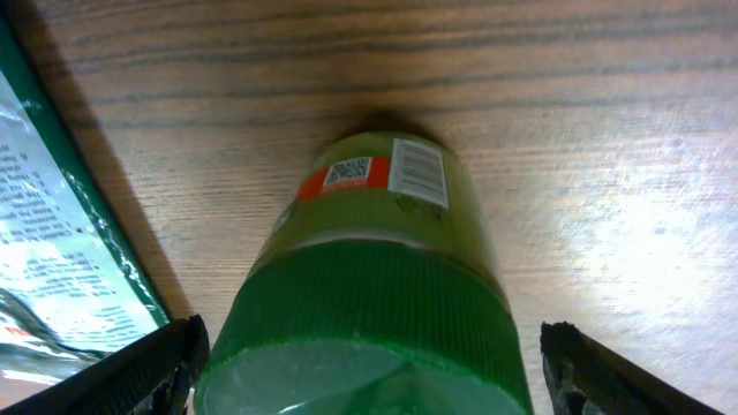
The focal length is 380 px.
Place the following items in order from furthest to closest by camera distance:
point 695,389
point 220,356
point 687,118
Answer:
point 695,389 > point 687,118 > point 220,356

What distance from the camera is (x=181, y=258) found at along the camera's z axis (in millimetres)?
168

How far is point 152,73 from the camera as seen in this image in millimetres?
123

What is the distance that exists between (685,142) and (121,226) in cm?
21.3

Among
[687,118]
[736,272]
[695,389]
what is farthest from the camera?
[695,389]

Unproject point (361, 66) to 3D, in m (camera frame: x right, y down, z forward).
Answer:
(-0.001, -0.043, 0.115)

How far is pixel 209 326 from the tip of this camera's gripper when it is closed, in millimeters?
130

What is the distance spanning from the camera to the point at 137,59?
0.122 meters

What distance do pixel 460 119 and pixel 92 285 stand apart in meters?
0.167

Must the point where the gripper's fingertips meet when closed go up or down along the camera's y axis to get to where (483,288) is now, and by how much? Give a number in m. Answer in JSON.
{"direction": "up", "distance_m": 0.019}

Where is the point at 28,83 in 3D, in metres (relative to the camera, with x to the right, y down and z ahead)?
(-0.111, -0.040, 0.122)

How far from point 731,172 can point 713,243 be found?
1.16 inches

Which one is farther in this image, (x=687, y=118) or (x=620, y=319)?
(x=620, y=319)

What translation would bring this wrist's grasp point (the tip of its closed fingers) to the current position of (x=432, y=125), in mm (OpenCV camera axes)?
(22, -61, 28)

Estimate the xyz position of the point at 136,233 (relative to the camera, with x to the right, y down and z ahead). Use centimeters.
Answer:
(-10.0, 1.2, 16.2)

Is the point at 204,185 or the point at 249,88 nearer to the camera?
the point at 249,88

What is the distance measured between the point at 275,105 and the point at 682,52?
12.1cm

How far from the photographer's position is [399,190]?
0.288ft

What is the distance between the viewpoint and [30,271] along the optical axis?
15.4 centimetres

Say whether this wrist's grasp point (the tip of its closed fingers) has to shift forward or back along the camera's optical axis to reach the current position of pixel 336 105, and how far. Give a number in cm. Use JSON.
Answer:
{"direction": "forward", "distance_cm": 2.7}

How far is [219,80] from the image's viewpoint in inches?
4.81

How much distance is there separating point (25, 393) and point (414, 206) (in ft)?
1.068

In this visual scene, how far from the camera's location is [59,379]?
22.9 cm

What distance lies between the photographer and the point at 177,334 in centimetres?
9.1

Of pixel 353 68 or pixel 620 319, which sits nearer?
pixel 353 68

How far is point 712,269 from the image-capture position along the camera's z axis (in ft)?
0.459

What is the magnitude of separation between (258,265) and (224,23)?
7.8 cm
